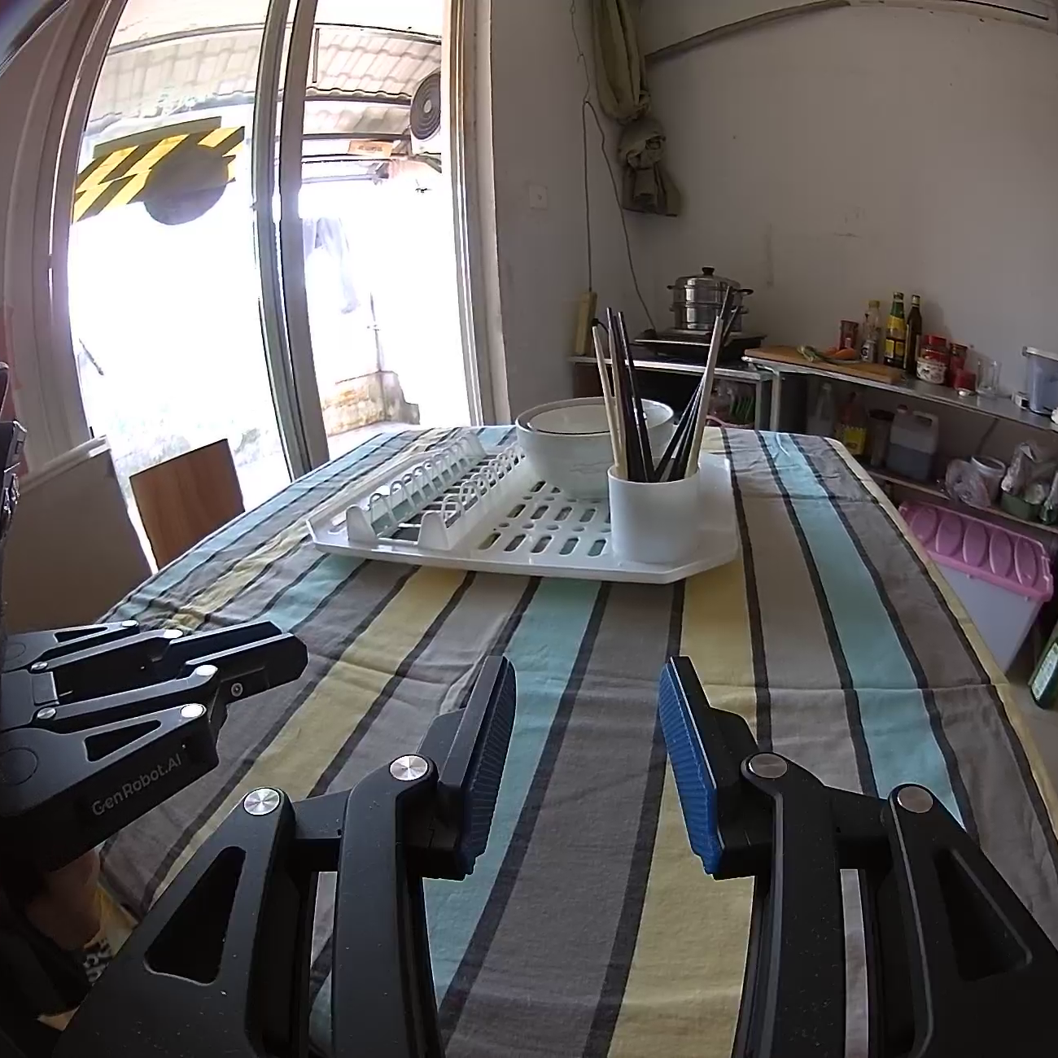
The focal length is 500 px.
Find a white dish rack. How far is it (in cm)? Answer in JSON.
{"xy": [489, 519], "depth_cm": 45.3}
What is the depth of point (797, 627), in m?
0.30
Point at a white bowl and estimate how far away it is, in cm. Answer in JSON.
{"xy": [561, 435], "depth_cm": 42.9}
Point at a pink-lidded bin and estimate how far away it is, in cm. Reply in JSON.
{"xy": [1000, 574], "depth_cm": 96.2}
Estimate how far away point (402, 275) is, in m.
2.73
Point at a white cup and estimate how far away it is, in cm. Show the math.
Location: (652, 516)
Edges: (610, 513), (699, 520)
Size in the image = √((699 - 610)² + (520 - 513)²) = 89 px
Actual size ≈ 6.4 cm
Distance = focal length · actual size / size in the image = 500 · 6.4 / 89 = 36.0 cm
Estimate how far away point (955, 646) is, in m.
0.26
